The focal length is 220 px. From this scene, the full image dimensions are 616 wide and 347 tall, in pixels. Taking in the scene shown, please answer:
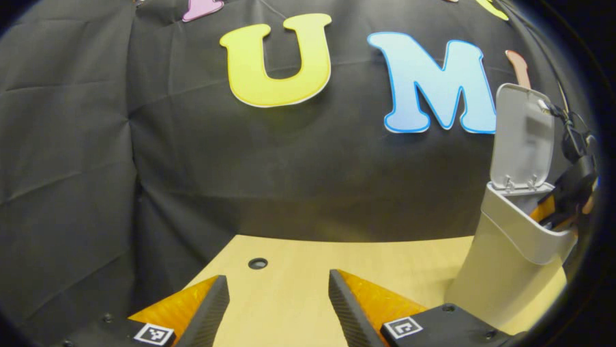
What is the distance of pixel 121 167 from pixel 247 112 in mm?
574

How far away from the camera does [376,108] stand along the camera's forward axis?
1.761ft

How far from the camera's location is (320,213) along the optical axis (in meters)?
0.64

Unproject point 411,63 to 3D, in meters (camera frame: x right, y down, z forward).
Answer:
(0.291, -0.332, 0.475)

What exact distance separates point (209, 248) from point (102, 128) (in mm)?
694

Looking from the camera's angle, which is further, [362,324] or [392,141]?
[392,141]

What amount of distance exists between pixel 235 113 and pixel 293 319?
0.63 m

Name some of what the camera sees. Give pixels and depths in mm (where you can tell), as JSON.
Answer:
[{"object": "bin", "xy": [508, 264]}, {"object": "wooden desktop", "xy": [280, 270], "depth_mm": 537}]

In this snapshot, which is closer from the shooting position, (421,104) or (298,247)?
(421,104)

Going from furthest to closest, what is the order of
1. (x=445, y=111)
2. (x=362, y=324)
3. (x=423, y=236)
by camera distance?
1. (x=423, y=236)
2. (x=445, y=111)
3. (x=362, y=324)

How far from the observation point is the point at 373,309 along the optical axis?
0.290ft

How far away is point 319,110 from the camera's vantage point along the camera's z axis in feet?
1.85

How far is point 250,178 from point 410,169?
0.47 metres

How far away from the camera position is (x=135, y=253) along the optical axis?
633 mm

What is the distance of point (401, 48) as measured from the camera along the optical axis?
1.540 feet

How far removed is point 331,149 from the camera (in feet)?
1.91

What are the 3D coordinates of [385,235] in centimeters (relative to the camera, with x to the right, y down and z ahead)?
(24.2, 20.9, 61.9)

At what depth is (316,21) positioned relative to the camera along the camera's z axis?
491 mm
